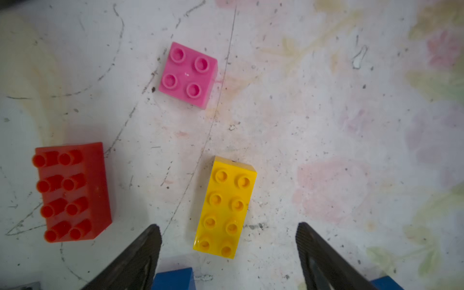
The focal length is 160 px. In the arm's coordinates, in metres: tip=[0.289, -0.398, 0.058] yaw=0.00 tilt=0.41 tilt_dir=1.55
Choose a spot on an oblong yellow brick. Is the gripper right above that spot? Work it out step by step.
Oblong yellow brick: at (225, 206)
Spot straight below the gripper: (228, 213)
Offset right in the picture ≈ -0.002 m
Offset up in the picture ≈ 0.005 m
Picture right, in the arm's axes = (cos(yaw), sin(yaw)) = (cos(0.00), sin(0.00)) = (1.000, 0.000)
Picture up, in the arm's axes = (-sin(yaw), cos(yaw)) = (0.000, 1.000)
Move = offset right * picture right + offset up * picture up = -0.002 * (1.000, 0.000) + 0.005 * (0.000, 1.000) = (-0.002, 0.005) m
New position = tip + move = (0.289, -0.398) + (-0.002, 0.005) = (0.287, -0.393) m
Distance to move = sqrt((-0.002)^2 + 0.005^2) = 0.005 m
Lined up (within 0.02 m)? 0.005 < 0.02, so yes
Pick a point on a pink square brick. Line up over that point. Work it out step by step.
Pink square brick: at (188, 75)
Spot straight below the gripper: (228, 213)
Offset right in the picture ≈ -0.026 m
Offset up in the picture ≈ 0.091 m
Picture right, in the arm's axes = (cos(yaw), sin(yaw)) = (cos(0.00), sin(0.00)) = (1.000, 0.000)
Picture up, in the arm's axes = (-sin(yaw), cos(yaw)) = (0.000, 1.000)
Move = offset right * picture right + offset up * picture up = -0.026 * (1.000, 0.000) + 0.091 * (0.000, 1.000) = (-0.026, 0.091) m
New position = tip + move = (0.289, -0.398) + (-0.026, 0.091) = (0.263, -0.307) m
Distance to move = sqrt((-0.026)^2 + 0.091^2) = 0.095 m
Already lined up (within 0.02 m)? 0.095 >= 0.02, so no
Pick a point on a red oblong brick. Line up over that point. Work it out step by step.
Red oblong brick: at (73, 190)
Spot straight below the gripper: (228, 213)
Offset right in the picture ≈ -0.104 m
Offset up in the picture ≈ 0.019 m
Picture right, in the arm's axes = (cos(yaw), sin(yaw)) = (cos(0.00), sin(0.00)) = (1.000, 0.000)
Picture up, in the arm's axes = (-sin(yaw), cos(yaw)) = (0.000, 1.000)
Move = offset right * picture right + offset up * picture up = -0.104 * (1.000, 0.000) + 0.019 * (0.000, 1.000) = (-0.104, 0.019) m
New position = tip + move = (0.289, -0.398) + (-0.104, 0.019) = (0.185, -0.379) m
Distance to move = sqrt((-0.104)^2 + 0.019^2) = 0.106 m
Already lined up (within 0.02 m)? 0.106 >= 0.02, so no
